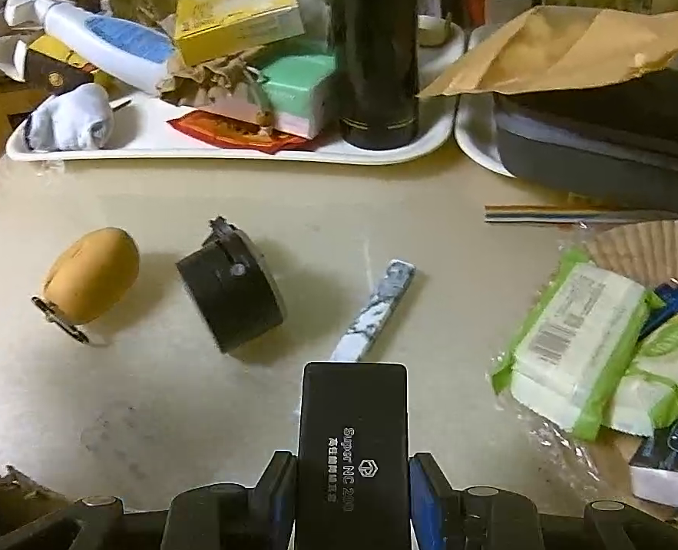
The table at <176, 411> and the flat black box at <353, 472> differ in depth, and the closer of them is the flat black box.
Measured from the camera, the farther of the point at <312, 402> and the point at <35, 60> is the point at <35, 60>.
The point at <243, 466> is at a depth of 27.2 cm.
